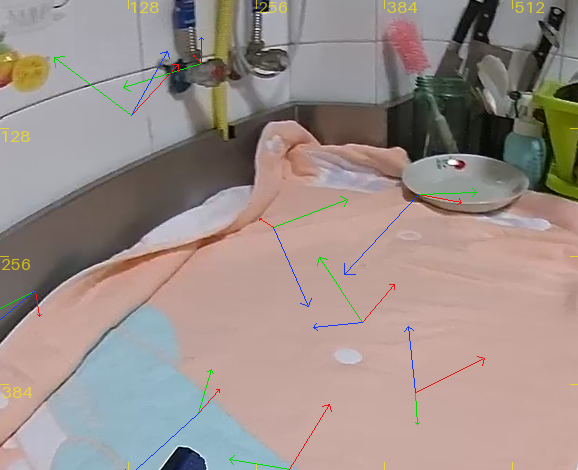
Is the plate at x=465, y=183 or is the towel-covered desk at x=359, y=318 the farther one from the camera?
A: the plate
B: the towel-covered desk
A: the plate
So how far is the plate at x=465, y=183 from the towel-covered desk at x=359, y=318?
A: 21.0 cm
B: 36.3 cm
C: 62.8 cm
B: 36.3 cm
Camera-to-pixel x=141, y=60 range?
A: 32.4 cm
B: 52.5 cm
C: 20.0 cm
B: 52.5 cm
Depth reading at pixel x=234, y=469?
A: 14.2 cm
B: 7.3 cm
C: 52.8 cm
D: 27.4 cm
D: 27.4 cm
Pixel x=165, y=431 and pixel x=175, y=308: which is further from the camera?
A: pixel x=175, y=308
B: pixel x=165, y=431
A: pixel x=175, y=308
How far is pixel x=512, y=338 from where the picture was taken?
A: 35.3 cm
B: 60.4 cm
A: 35.3 cm
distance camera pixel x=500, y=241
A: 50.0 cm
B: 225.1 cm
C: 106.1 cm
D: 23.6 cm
A: 50.0 cm
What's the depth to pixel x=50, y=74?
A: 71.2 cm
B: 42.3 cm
B: 42.3 cm
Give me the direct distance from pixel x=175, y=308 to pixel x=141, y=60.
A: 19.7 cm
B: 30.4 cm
B: 30.4 cm
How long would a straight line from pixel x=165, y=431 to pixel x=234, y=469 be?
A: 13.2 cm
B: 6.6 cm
B: 6.6 cm
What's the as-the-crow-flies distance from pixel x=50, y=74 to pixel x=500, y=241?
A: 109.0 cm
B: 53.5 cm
B: 53.5 cm
